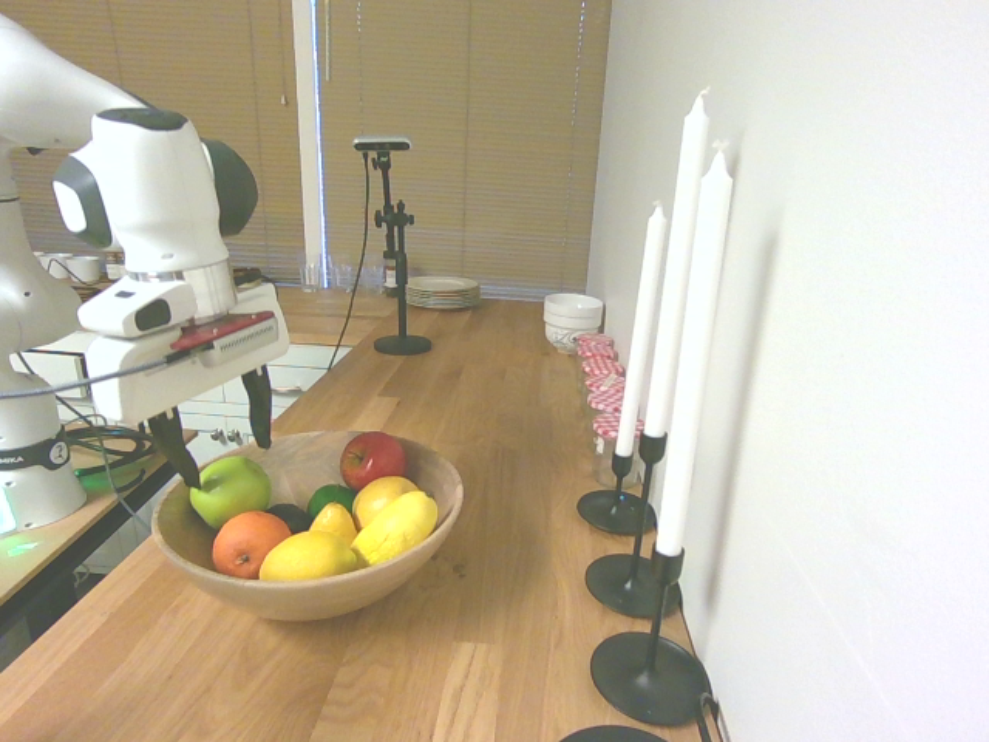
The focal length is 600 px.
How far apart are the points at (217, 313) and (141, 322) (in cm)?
7.4
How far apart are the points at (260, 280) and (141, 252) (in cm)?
13.9
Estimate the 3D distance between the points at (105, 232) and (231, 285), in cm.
11.0
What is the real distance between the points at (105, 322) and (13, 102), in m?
0.34
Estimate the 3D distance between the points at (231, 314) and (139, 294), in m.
0.09
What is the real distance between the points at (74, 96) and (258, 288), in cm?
29.3
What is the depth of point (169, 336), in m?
0.54
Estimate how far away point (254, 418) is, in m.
0.66
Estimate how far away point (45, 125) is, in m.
0.66
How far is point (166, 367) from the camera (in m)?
0.55
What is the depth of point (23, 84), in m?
0.63
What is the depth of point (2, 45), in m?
0.64
